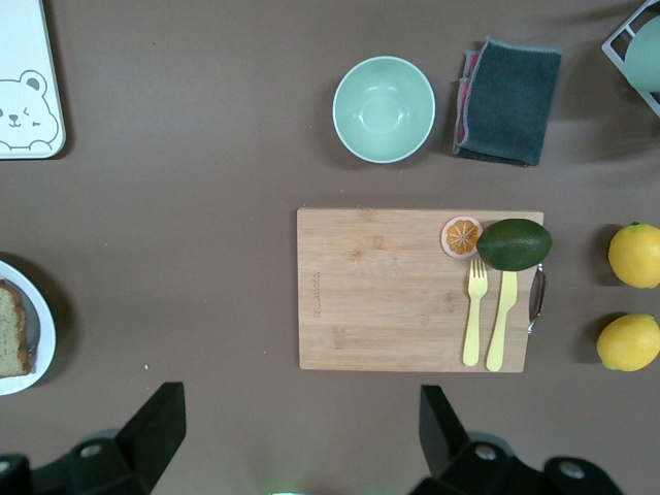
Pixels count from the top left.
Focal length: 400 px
How far must you still advance to be level with the cutting board @ (384, 299)? Roughly is fine. Write numbers in words.
Forty centimetres.
What's the left-right separation from the fingertips to the cutting board @ (384, 299)? Roughly is fine. Write numbers in words.
Right by nine centimetres.
